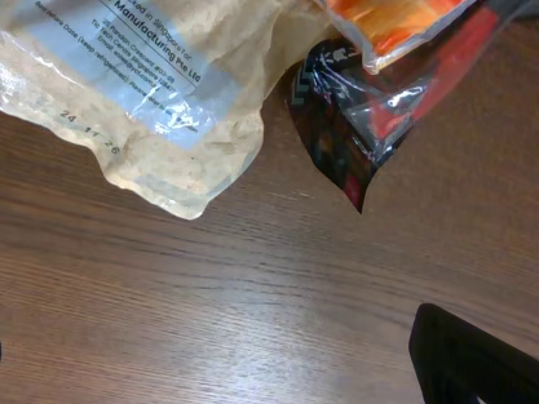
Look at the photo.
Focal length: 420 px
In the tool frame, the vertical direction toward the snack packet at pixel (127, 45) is up.
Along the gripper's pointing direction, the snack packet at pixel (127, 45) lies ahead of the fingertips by 70 mm.
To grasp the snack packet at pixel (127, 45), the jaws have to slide left.
